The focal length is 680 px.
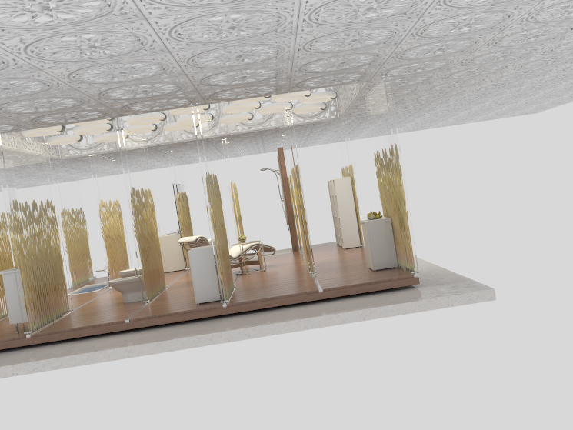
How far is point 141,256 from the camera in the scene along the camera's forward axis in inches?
397

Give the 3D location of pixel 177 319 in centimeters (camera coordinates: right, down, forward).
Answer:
(-138, 133, 873)

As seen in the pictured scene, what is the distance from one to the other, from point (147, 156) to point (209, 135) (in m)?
2.25

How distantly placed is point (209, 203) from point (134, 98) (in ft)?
5.46

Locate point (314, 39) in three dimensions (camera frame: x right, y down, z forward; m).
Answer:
(0.28, -1.79, 6.94)

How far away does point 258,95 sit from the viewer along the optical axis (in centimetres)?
1010

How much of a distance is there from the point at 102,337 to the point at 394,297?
371 cm

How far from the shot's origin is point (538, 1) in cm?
668

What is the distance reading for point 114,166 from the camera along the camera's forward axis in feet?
48.5

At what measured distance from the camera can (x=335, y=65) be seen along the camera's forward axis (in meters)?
8.53

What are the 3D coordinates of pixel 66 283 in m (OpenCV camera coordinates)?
(-3.32, 1.03, 10.41)

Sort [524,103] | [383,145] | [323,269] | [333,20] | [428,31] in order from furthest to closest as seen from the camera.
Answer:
[524,103]
[323,269]
[383,145]
[428,31]
[333,20]

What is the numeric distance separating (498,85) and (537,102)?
5804mm

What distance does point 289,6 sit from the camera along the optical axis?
560 cm

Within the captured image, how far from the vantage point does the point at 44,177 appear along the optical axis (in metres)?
10.1

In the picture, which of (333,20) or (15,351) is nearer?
(333,20)

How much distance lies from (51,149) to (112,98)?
21.6 ft

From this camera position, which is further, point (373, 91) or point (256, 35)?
point (373, 91)

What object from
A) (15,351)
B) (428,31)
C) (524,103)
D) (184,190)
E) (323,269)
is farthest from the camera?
(524,103)

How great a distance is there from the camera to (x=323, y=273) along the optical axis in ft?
34.5

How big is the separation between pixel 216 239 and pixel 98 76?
2617 millimetres

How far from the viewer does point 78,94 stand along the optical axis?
26.4 feet

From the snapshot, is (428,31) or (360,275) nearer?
(428,31)
